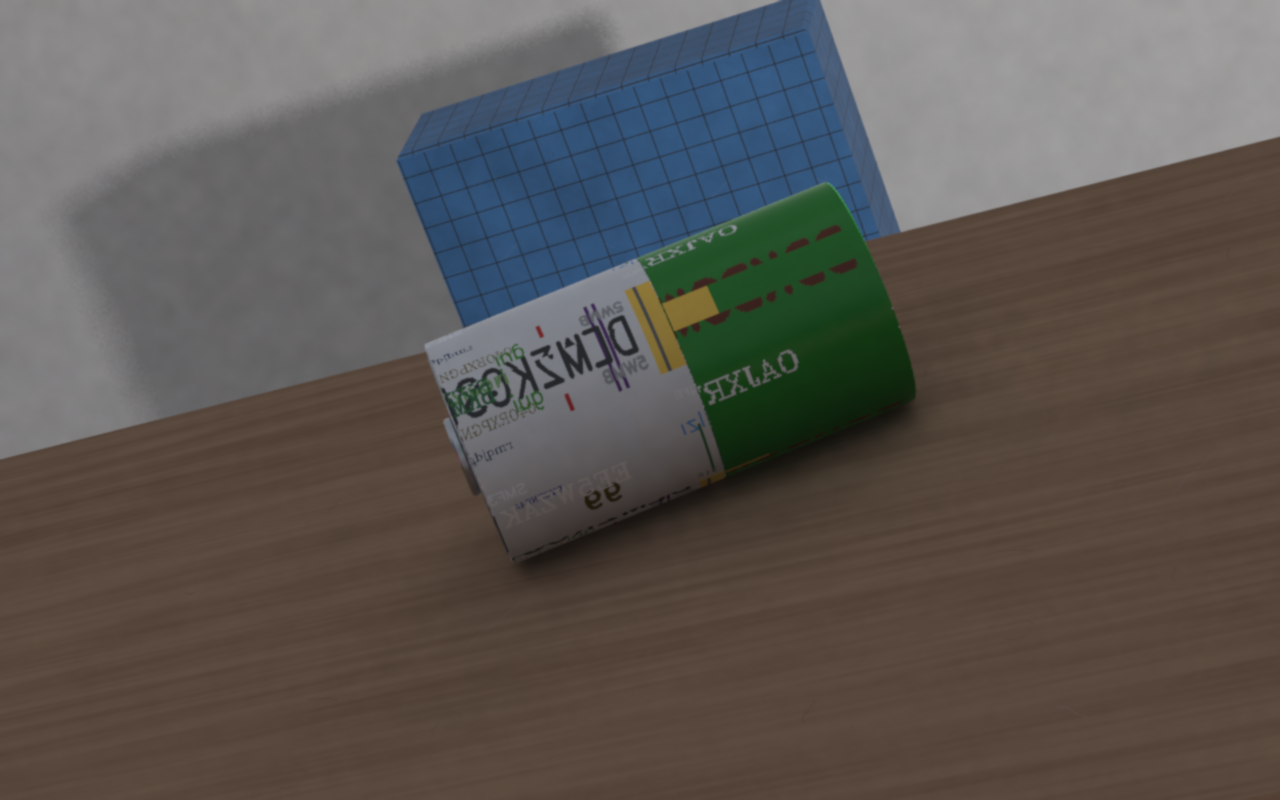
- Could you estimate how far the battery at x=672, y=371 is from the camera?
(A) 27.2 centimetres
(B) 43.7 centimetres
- B
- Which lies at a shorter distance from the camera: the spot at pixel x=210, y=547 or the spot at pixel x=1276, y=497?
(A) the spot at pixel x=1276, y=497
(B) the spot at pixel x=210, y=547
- A
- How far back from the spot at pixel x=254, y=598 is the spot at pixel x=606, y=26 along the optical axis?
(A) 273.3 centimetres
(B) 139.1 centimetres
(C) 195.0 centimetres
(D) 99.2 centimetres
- A
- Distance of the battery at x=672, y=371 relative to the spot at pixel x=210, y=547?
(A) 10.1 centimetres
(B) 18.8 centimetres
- A
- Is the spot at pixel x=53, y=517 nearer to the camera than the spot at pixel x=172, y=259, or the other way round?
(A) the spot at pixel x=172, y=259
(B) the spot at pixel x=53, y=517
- B
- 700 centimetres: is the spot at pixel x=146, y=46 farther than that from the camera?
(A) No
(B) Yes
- A
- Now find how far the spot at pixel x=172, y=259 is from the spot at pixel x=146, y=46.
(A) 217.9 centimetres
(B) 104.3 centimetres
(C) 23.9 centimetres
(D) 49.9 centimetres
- C
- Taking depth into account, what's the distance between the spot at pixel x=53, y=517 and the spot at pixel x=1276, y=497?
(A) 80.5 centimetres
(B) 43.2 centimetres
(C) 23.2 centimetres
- C
